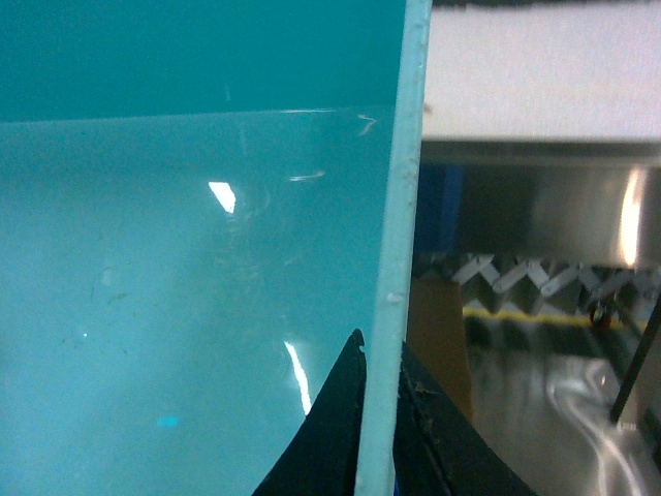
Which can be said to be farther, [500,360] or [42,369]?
[500,360]

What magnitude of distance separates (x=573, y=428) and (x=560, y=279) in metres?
0.34

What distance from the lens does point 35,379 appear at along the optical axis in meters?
0.17

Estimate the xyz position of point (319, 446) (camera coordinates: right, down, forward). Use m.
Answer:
(-0.002, 0.031, 0.067)

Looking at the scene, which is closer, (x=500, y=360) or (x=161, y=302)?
(x=161, y=302)

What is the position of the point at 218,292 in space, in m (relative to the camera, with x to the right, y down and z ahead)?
(-0.049, 0.016, 0.173)

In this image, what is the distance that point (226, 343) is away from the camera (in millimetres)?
166

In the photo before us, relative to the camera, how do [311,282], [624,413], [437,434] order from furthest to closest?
[624,413], [311,282], [437,434]

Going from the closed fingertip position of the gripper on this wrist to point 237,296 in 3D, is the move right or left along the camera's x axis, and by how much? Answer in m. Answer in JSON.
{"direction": "left", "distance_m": 0.049}

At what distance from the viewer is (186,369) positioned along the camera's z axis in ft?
0.54

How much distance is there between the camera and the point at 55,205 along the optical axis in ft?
0.64

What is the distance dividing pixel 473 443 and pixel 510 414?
0.96m

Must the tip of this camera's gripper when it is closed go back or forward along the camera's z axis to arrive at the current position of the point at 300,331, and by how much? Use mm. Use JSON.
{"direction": "forward", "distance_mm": 61}

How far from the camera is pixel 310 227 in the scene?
0.17 meters

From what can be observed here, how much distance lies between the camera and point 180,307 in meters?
0.17

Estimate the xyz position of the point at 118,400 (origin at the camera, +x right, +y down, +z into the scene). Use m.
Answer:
(-0.086, 0.057, 0.164)

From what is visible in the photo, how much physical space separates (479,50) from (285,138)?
0.21 m

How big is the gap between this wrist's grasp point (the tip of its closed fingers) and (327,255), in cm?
7.0

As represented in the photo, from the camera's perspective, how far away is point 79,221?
19.2 centimetres

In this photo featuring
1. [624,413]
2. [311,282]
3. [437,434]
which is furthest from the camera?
[624,413]

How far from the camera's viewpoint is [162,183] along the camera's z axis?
19.0 centimetres

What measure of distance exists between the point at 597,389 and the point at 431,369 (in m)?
0.44

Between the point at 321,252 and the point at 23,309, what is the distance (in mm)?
135

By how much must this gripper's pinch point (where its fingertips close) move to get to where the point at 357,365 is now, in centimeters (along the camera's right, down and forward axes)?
(-0.4, -0.1, -1.7)

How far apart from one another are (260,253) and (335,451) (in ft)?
0.38

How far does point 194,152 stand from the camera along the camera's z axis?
0.19 m

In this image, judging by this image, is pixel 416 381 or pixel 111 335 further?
pixel 111 335
